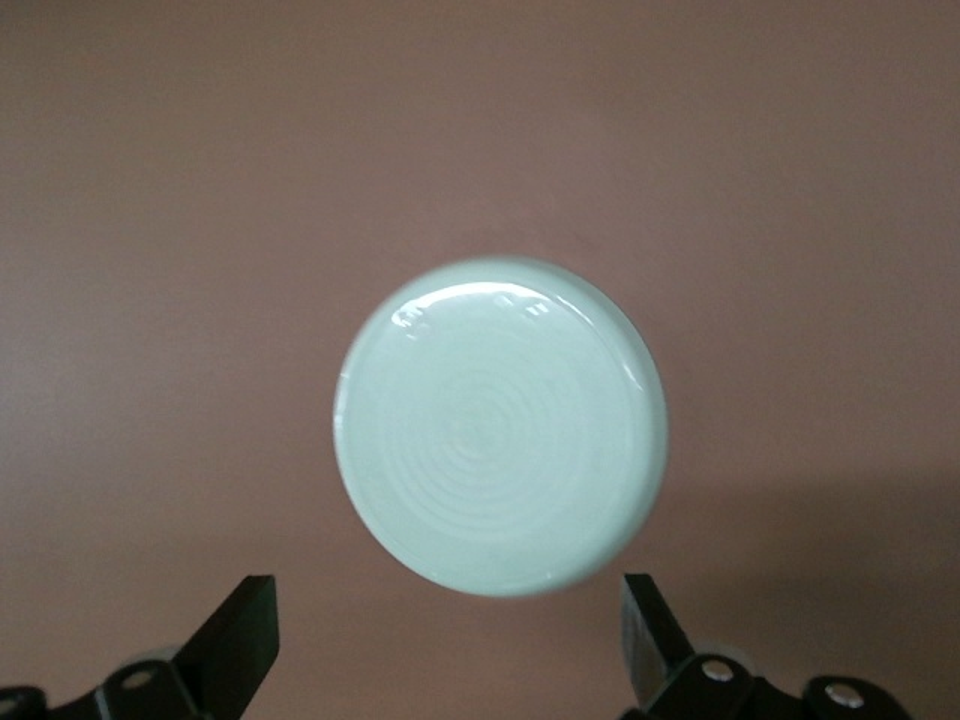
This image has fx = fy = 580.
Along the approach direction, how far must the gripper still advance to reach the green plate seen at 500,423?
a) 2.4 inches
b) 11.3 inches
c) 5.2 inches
c
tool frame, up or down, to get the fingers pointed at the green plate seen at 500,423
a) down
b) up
b
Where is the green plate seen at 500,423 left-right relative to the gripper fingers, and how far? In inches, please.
right by 0.7 inches
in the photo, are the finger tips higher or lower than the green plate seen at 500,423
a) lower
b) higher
a
